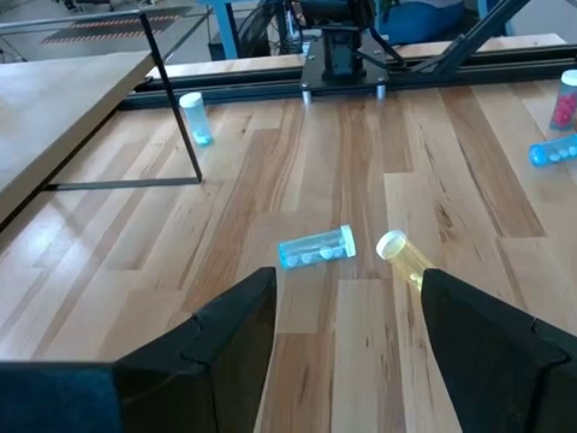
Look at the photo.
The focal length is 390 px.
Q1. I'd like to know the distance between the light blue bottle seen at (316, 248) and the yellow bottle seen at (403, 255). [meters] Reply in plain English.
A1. Measured point to point, the light blue bottle seen at (316, 248) and the yellow bottle seen at (403, 255) are 0.072 m apart.

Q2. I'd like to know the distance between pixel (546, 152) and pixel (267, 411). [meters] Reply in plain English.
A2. Measured point to point, pixel (546, 152) and pixel (267, 411) are 0.356 m apart.

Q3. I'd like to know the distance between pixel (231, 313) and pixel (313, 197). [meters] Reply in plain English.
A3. Measured point to point, pixel (231, 313) and pixel (313, 197) are 0.328 m apart.

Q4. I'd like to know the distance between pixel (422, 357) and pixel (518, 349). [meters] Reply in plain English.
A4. Measured point to point, pixel (422, 357) and pixel (518, 349) are 0.212 m apart.

